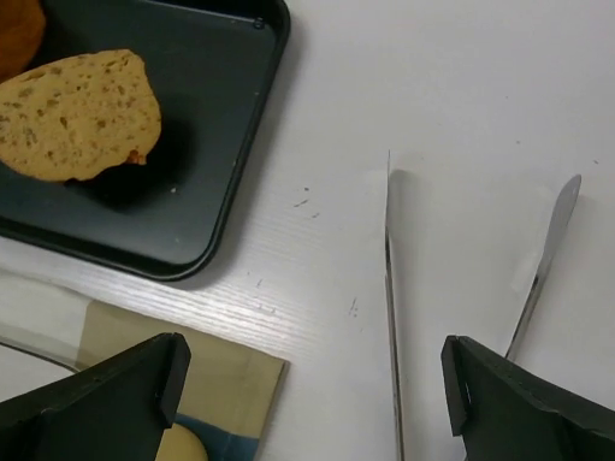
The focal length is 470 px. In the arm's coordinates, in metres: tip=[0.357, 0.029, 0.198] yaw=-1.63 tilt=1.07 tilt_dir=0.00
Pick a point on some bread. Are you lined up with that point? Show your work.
Bread: pixel (77, 117)
Spot straight below the gripper: (352, 364)
Error right in the picture ≈ -0.182 m
Error up in the picture ≈ 0.162 m
Picture right, in the arm's axes = (cos(yaw), sin(yaw)) = (cos(-1.63), sin(-1.63)) = (-0.059, -0.998)
Picture up, in the arm's axes = (-sin(yaw), cos(yaw)) = (0.998, -0.059)
Move = error right * picture right + error up * picture up = -0.182 * (-0.059, -0.998) + 0.162 * (0.998, -0.059) = (0.172, 0.172) m
New position = tip + move = (0.357, 0.029) + (0.172, 0.172) = (0.529, 0.201) m
Distance to move = sqrt(0.172^2 + 0.172^2) = 0.243 m
Lined up (within 0.02 m)? 0.243 >= 0.02, so no
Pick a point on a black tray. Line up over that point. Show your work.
Black tray: pixel (149, 222)
Spot straight below the gripper: (352, 364)
Error right in the picture ≈ -0.156 m
Error up in the picture ≈ 0.107 m
Picture right, in the arm's axes = (cos(yaw), sin(yaw)) = (cos(-1.63), sin(-1.63)) = (-0.059, -0.998)
Picture up, in the arm's axes = (-sin(yaw), cos(yaw)) = (0.998, -0.059)
Move = error right * picture right + error up * picture up = -0.156 * (-0.059, -0.998) + 0.107 * (0.998, -0.059) = (0.116, 0.149) m
New position = tip + move = (0.357, 0.029) + (0.116, 0.149) = (0.473, 0.178) m
Distance to move = sqrt(0.116^2 + 0.149^2) = 0.189 m
Already lined up (within 0.02 m)? 0.189 >= 0.02, so no
